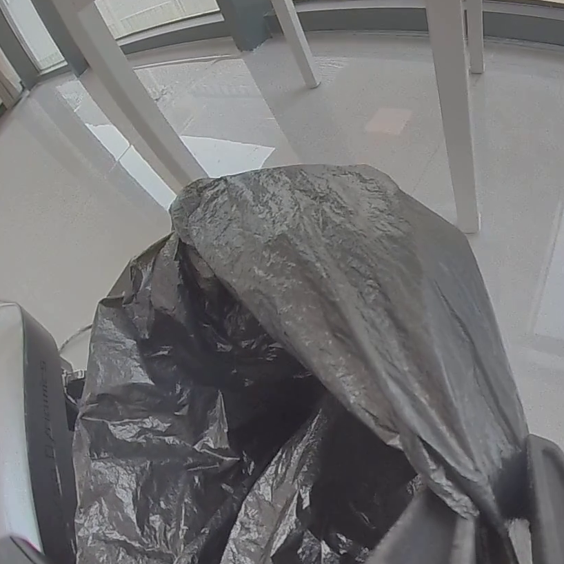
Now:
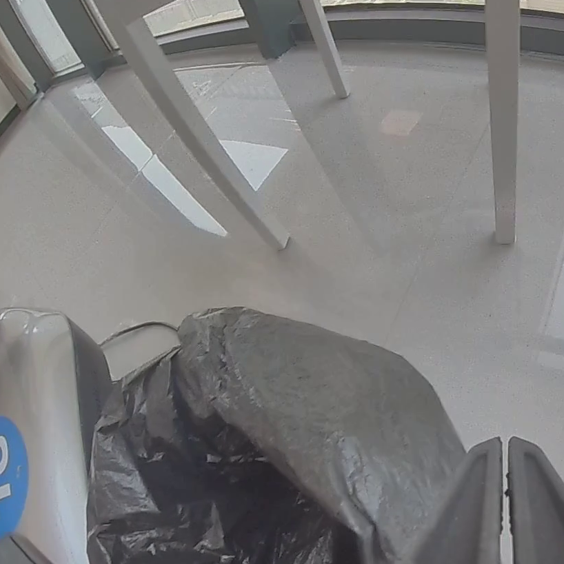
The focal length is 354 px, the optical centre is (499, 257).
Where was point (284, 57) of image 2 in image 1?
[258, 49]
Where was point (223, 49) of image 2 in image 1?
[199, 42]
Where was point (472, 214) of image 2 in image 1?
[454, 208]
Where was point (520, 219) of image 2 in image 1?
[503, 213]
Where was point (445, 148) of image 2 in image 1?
[427, 142]
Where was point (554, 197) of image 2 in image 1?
[538, 191]
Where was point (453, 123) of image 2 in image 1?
[436, 116]
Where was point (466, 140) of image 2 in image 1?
[449, 133]
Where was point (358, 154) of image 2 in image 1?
[339, 148]
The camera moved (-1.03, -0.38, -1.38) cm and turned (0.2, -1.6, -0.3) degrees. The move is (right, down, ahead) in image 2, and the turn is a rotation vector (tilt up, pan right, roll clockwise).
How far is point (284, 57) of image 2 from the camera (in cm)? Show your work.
In image 1: (258, 49)
Lens distortion: too large to triangulate
Depth ≈ 77.8 cm
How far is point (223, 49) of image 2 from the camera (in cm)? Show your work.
In image 1: (199, 42)
Lens distortion: too large to triangulate
Depth ≈ 85.2 cm
